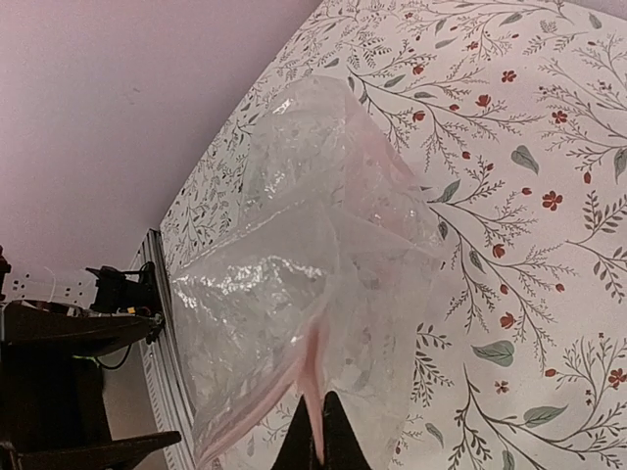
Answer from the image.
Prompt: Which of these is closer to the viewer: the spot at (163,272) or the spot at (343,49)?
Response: the spot at (343,49)

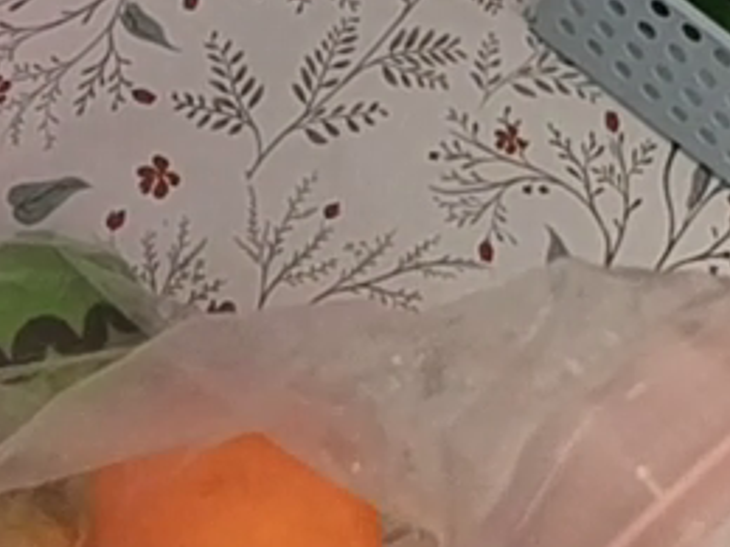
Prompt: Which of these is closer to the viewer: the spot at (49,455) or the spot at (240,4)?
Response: the spot at (49,455)

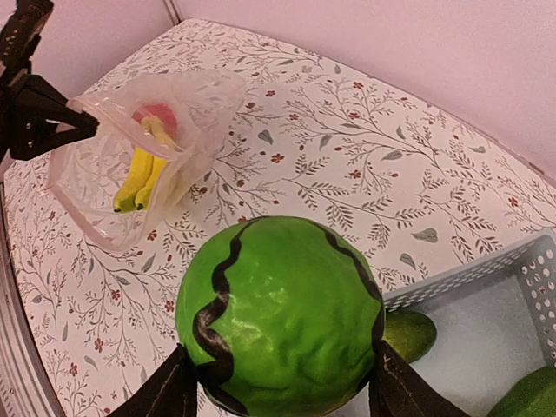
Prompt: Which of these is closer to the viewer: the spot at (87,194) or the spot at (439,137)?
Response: the spot at (439,137)

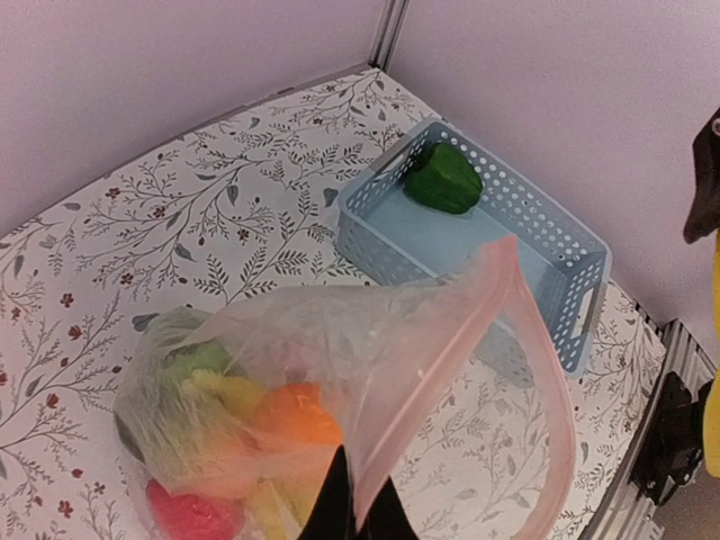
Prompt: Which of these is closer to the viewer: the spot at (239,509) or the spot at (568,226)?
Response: the spot at (239,509)

